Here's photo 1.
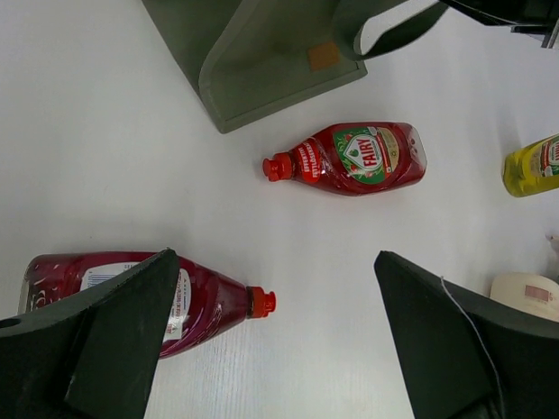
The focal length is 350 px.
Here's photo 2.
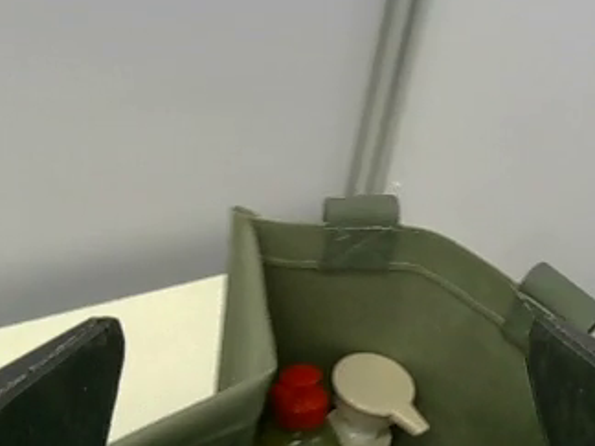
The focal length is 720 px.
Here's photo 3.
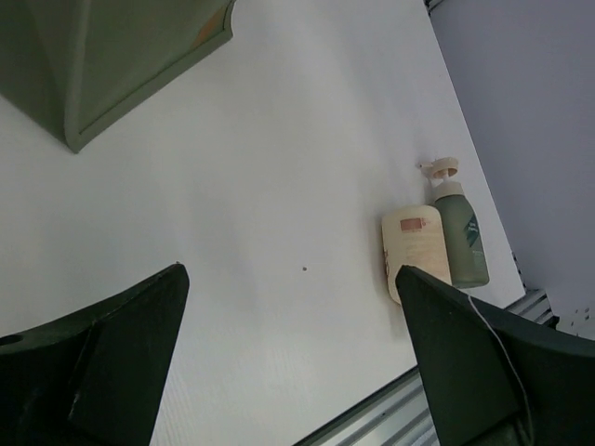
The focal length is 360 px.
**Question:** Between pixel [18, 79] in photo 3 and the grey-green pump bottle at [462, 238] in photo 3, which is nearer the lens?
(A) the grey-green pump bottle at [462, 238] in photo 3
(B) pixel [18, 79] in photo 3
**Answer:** (B)

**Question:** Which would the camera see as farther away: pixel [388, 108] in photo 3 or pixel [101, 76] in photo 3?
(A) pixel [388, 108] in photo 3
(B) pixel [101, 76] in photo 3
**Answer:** (A)

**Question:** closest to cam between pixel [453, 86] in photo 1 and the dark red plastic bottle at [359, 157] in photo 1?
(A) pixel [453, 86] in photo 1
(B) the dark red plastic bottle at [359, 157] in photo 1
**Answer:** (B)

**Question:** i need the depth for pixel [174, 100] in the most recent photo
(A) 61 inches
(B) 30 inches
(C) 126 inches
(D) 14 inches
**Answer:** (D)

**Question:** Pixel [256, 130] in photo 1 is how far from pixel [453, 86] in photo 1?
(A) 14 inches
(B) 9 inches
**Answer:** (A)

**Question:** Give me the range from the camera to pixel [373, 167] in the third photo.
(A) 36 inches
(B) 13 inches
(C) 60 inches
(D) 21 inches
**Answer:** (D)

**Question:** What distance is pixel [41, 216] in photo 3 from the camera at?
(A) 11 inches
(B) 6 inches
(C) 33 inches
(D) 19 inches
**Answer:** (A)

